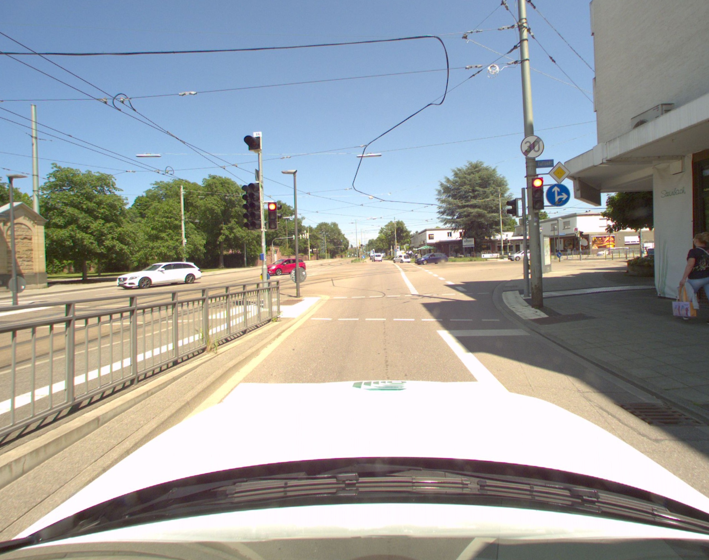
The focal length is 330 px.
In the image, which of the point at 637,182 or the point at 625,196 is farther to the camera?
the point at 625,196

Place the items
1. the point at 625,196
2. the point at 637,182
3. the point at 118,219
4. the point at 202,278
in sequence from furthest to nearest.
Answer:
the point at 118,219 → the point at 202,278 → the point at 625,196 → the point at 637,182

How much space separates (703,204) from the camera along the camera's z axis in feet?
22.1

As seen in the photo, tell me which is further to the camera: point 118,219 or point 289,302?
point 118,219

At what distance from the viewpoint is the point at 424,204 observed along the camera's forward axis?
2720cm

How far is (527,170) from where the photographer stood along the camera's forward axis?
819 cm

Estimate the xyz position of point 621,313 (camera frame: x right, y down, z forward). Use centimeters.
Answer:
(563, 71, 670)

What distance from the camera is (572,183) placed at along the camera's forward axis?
789 centimetres

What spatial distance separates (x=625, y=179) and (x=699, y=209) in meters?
2.27

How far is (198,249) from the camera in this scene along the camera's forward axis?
137 ft

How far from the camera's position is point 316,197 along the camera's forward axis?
38256 millimetres

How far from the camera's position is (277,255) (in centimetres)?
7295

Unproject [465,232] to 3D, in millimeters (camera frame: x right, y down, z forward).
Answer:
(22186, -9249, 63875)

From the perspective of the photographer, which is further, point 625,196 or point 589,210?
point 589,210

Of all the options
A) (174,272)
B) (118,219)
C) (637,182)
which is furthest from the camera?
(118,219)

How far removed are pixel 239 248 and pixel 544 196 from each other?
5711cm

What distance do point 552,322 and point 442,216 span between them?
61626 millimetres

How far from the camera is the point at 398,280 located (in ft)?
62.0

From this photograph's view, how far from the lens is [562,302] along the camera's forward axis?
8.64 m

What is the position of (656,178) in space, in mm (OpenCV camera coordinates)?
(7564, -2505, 7662)

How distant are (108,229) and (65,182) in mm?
4591

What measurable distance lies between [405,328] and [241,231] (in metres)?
47.2

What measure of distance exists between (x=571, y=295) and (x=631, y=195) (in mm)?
7555
